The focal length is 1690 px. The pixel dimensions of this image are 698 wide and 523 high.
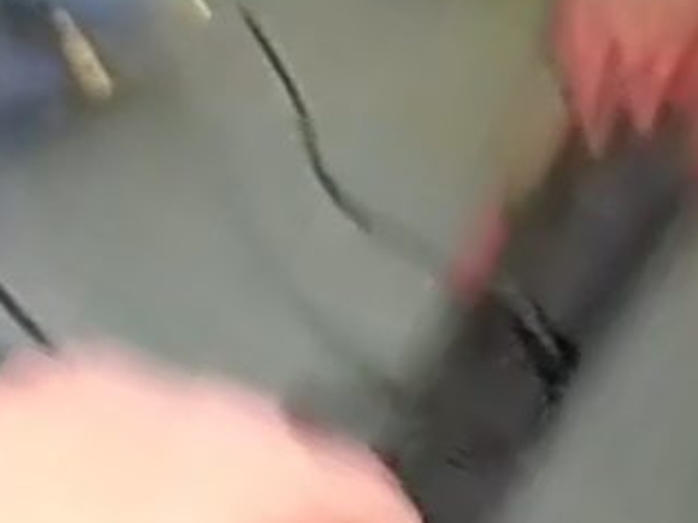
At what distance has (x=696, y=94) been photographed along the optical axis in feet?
1.394

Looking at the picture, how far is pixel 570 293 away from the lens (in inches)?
15.86

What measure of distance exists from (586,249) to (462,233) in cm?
3.1

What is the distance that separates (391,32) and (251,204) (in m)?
0.073

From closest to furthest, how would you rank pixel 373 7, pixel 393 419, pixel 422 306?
1. pixel 393 419
2. pixel 422 306
3. pixel 373 7

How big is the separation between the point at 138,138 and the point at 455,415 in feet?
0.375

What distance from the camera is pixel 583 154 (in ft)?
1.370

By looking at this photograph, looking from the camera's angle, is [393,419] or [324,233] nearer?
[393,419]

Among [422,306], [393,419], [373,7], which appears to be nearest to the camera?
[393,419]

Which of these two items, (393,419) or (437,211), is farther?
(437,211)

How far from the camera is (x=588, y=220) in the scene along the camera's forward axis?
0.411 meters

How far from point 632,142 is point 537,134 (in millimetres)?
24

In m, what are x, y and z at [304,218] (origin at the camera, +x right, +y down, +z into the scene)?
(-0.011, -0.011, 0.421)

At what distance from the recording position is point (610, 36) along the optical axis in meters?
0.436

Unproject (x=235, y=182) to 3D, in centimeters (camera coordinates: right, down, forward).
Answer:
(-2.8, -2.0, 42.2)

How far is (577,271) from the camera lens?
40.5 centimetres

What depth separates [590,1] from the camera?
445 mm

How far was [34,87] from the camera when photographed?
0.420 meters

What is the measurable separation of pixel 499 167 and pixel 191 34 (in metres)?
0.084

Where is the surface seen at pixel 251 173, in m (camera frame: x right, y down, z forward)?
(-0.024, -0.022, 0.422)

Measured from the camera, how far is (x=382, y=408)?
1.198 ft

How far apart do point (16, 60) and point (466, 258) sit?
120 mm
